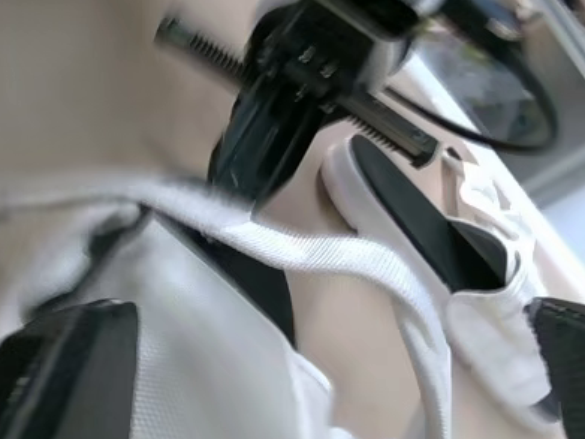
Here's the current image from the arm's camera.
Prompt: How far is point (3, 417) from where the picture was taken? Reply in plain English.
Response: Point (3, 417) appears at a camera distance of 5.9 cm.

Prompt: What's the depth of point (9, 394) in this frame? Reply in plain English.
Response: As far as I can tell, point (9, 394) is 6.2 cm from the camera.

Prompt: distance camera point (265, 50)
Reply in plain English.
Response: The distance between the lens and point (265, 50) is 22.4 cm.

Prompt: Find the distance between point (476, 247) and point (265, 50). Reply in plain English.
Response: Measured in 3D, the distance from point (476, 247) to point (265, 50) is 22.7 cm.

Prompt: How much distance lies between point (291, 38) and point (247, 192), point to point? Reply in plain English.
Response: The actual distance between point (291, 38) and point (247, 192) is close to 5.7 cm.

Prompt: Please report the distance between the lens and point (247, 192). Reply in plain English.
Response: Measured from the camera, point (247, 192) is 21.8 cm away.

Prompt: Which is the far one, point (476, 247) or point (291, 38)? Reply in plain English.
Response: Of point (476, 247) and point (291, 38), the more remote from the camera is point (476, 247).

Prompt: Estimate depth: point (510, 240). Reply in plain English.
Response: The range from the camera to point (510, 240) is 40.2 cm.

